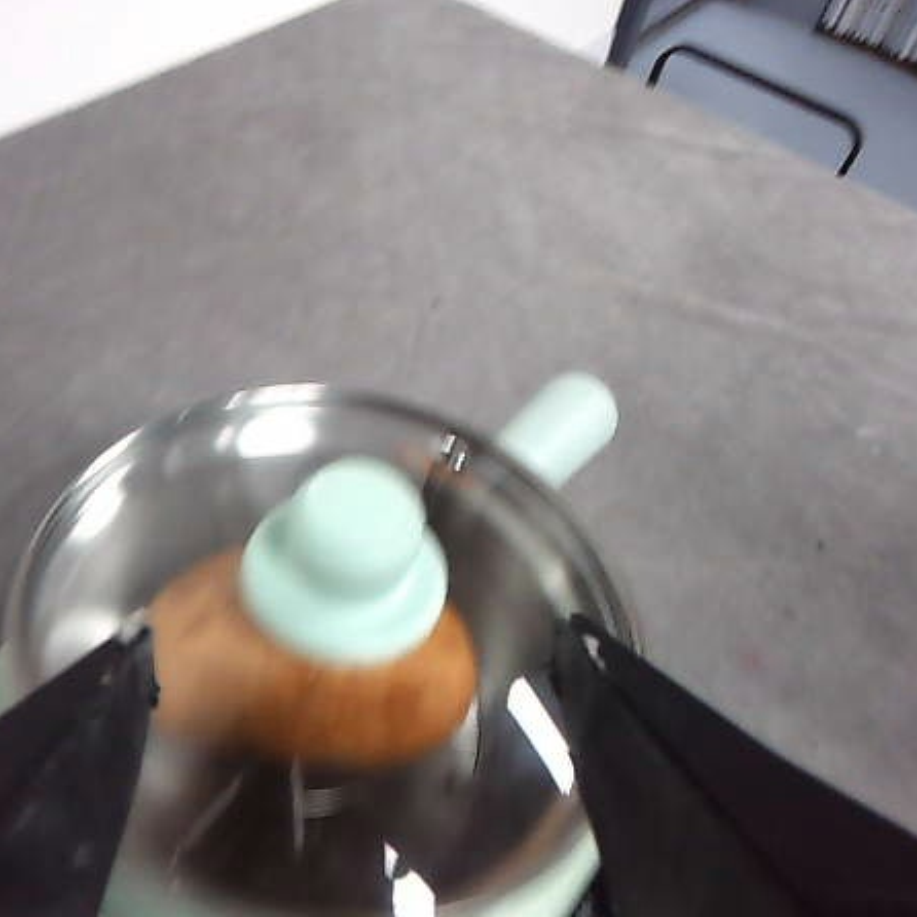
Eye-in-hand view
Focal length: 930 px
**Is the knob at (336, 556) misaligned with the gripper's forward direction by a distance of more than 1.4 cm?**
yes

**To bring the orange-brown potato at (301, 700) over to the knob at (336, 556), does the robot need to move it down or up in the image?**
up

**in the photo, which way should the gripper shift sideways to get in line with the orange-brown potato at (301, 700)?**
left

